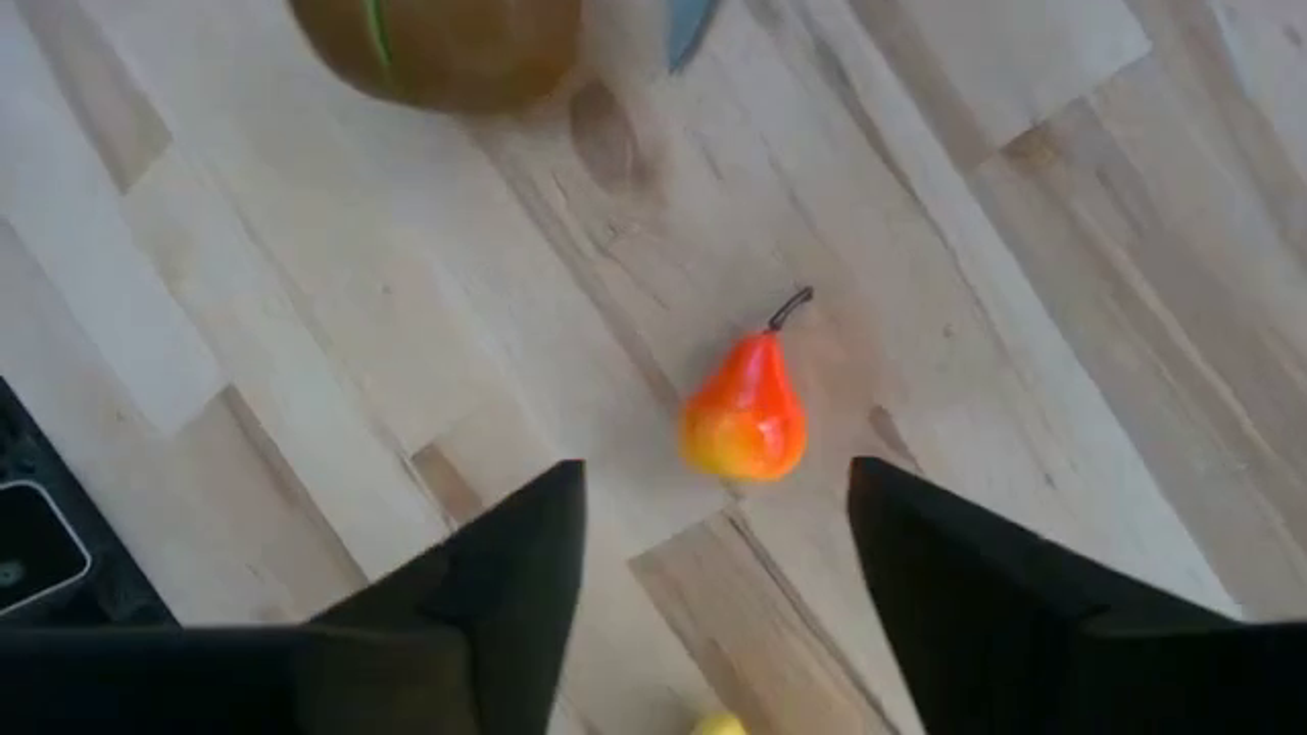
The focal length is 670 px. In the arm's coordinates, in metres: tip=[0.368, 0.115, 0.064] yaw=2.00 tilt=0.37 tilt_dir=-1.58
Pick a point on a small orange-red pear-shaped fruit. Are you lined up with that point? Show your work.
Small orange-red pear-shaped fruit: pixel (742, 417)
Spot straight below the gripper: (790, 401)
Gap right in the image: about -0.010 m
Gap up in the image: about -0.003 m
Image right, in the arm's axes = (cos(yaw), sin(yaw)) = (cos(2.00), sin(2.00)) = (-0.416, 0.909)
Image up, in the arm's axes = (-sin(yaw), cos(yaw)) = (-0.909, -0.416)
Move = gap right * image right + gap up * image up = -0.010 * (-0.416, 0.909) + (-0.003) * (-0.909, -0.416) = (0.007, -0.008) m
New position = tip + move = (0.368, 0.115) + (0.007, -0.008) = (0.375, 0.107) m
Distance to move = sqrt(0.007^2 + (-0.008)^2) = 0.011 m
Lined up (within 0.02 m)? 0.011 < 0.02, so yes
